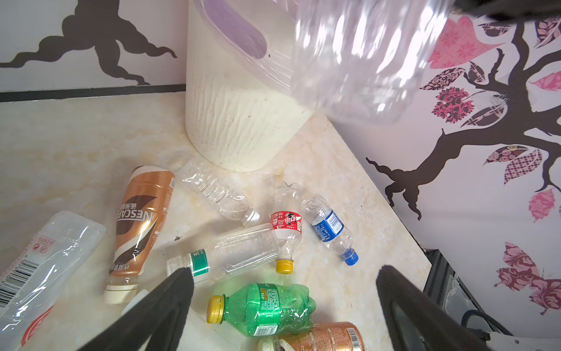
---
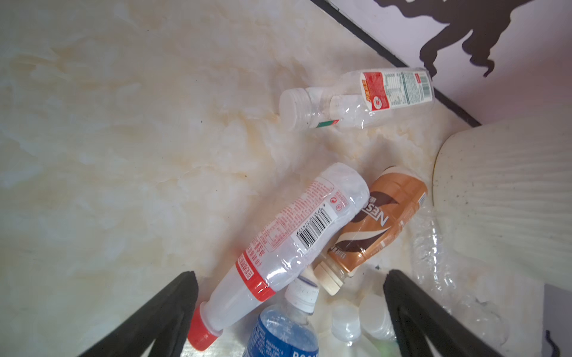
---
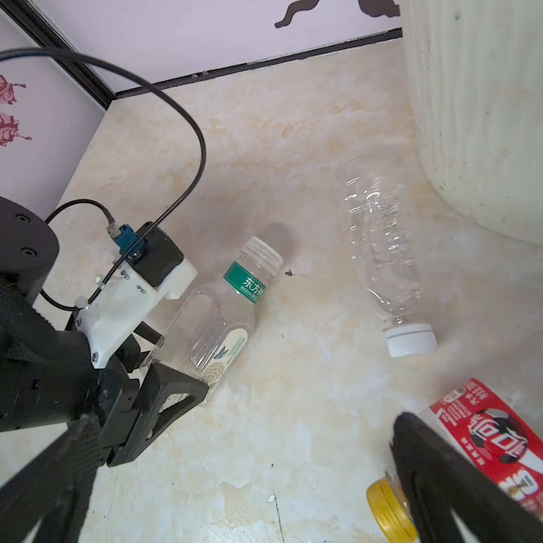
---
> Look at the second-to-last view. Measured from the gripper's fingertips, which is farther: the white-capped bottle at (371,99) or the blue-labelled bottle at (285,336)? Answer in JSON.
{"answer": "white-capped bottle"}
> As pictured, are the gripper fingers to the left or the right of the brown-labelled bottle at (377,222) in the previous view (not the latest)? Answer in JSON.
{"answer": "left"}
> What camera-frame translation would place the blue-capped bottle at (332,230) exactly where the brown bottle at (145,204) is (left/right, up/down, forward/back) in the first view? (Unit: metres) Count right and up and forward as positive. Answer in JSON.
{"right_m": -0.291, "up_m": 0.078, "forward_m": -0.143}
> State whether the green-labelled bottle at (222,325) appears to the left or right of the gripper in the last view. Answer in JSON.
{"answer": "left"}
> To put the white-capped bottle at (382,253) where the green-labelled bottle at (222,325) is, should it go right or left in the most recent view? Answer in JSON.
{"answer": "left"}
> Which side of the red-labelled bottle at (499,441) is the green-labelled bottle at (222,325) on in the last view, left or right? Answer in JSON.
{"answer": "left"}
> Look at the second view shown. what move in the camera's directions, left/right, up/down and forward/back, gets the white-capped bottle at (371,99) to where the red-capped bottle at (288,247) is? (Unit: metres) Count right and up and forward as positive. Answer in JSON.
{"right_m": -0.090, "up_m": -0.136, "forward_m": -0.037}
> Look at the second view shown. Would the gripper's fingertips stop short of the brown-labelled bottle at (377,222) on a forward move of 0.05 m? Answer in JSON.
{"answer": true}
